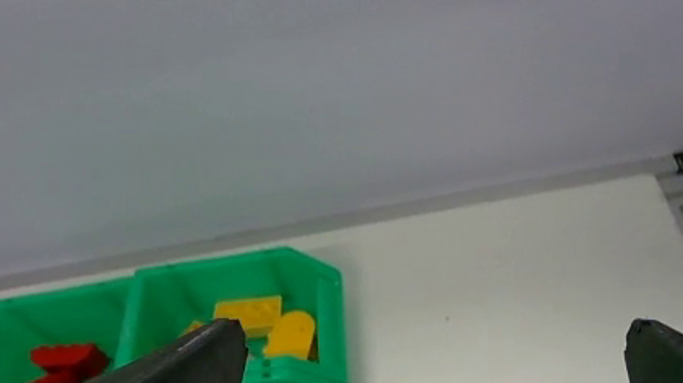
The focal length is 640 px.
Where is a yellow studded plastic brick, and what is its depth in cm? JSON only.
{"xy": [294, 331], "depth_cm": 57.1}
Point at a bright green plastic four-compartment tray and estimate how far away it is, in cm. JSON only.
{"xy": [132, 315], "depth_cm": 54.3}
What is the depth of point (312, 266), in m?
0.59
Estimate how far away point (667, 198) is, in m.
0.66
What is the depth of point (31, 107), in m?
0.55
